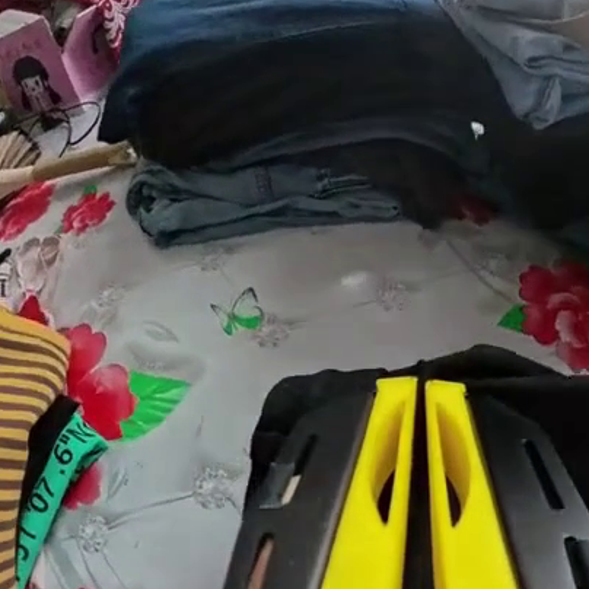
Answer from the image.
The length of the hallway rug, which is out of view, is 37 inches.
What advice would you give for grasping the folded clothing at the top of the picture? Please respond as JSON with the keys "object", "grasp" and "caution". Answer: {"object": "folded clothing", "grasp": "Take hold of the folded layers together along one edge and lift slowly.", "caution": "Keep the layers level so that they do not unfold or slide apart."}
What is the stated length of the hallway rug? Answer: The stated length of the hallway rug is 37 inches.
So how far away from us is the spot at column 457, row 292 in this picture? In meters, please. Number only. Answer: 0.469
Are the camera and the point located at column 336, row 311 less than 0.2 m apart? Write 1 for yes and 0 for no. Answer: 0
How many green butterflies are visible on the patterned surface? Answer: One butterfly.
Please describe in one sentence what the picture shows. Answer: A gripper with black and yellow fingers is positioned above a pale surface with a floral pattern, on which folded dark and blue garments and other assorted items are lying.
